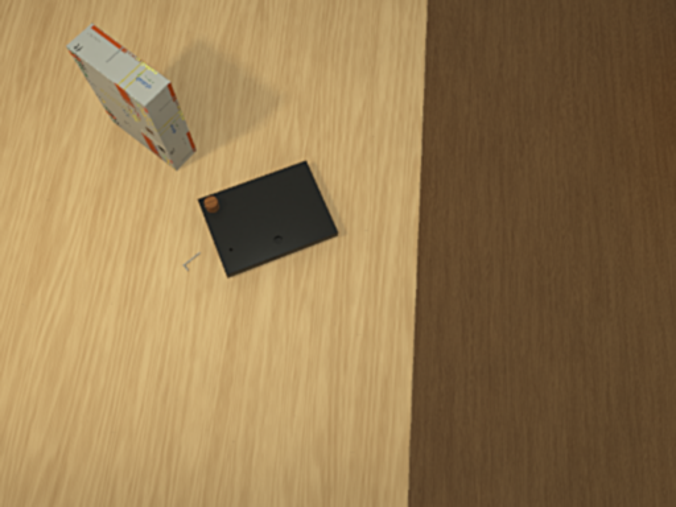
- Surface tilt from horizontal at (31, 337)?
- 0°
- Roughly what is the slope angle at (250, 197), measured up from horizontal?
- 0°
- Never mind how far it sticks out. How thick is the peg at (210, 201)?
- 0.021 m
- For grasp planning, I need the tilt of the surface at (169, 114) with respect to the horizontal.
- 90°
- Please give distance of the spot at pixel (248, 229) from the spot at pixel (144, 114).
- 0.239 m
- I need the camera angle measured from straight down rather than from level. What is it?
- 18°
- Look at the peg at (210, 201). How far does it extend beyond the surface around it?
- 0.021 m
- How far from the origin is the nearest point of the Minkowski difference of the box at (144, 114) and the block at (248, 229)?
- 0.072 m
